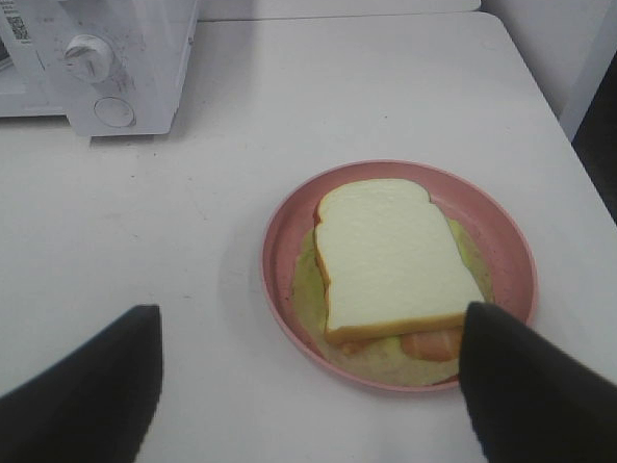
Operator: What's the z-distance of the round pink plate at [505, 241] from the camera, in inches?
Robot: That's 16.8 inches.
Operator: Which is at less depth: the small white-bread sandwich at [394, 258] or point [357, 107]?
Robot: the small white-bread sandwich at [394, 258]
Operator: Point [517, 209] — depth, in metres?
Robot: Point [517, 209] sits about 0.470 metres away.
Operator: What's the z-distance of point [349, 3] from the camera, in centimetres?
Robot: I'd say 70.7 centimetres.
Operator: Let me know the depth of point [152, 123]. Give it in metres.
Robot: 0.508 metres from the camera.
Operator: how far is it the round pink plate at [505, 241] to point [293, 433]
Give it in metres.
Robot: It comes to 0.223 metres.
